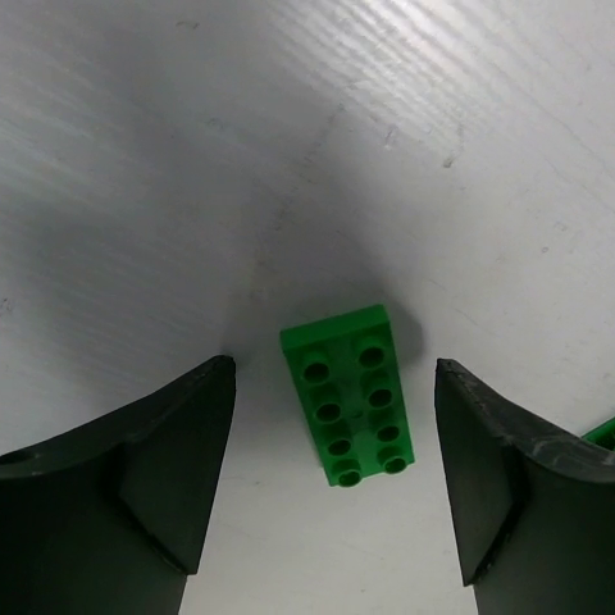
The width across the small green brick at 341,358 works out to 3.0 centimeters.
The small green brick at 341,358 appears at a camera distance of 14.4 centimeters.
